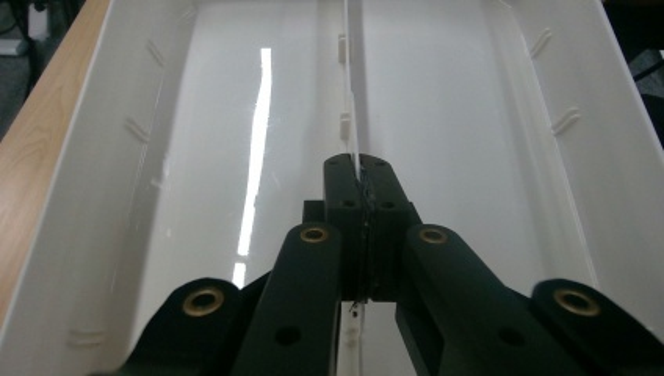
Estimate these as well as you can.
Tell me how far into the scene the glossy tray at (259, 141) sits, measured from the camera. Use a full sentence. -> The z-distance from the camera to the glossy tray at (259, 141) is 20.3 cm.
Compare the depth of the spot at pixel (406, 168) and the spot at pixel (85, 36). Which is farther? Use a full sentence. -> Of the spot at pixel (406, 168) and the spot at pixel (85, 36), the one with the larger depth is the spot at pixel (85, 36).
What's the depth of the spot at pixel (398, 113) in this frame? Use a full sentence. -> The spot at pixel (398, 113) lies at roughly 20.6 cm from the camera.
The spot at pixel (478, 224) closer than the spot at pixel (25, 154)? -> yes
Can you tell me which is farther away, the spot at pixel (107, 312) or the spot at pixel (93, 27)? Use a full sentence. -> In terms of distance to the camera, between the spot at pixel (107, 312) and the spot at pixel (93, 27) the larger belongs to the spot at pixel (93, 27).
